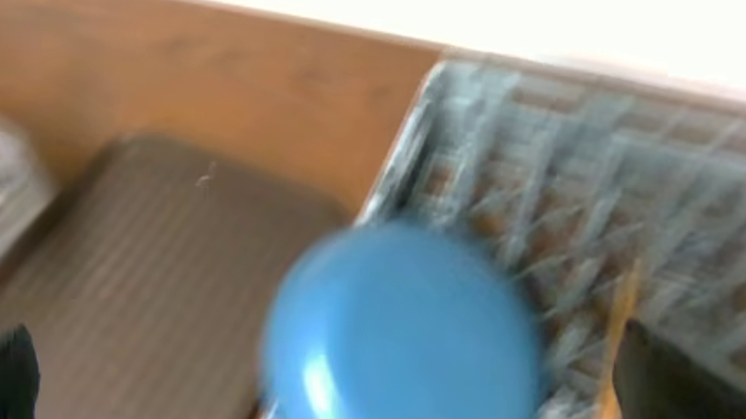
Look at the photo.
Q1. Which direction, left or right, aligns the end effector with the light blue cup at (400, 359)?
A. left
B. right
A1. B.

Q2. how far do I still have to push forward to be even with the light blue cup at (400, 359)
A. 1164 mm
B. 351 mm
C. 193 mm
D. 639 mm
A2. C.

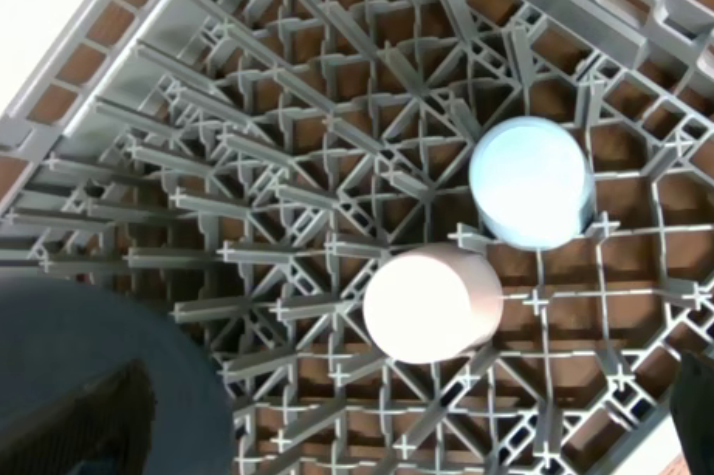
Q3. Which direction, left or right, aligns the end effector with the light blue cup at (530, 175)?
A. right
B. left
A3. A.

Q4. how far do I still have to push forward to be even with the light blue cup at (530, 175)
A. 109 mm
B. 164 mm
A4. B.

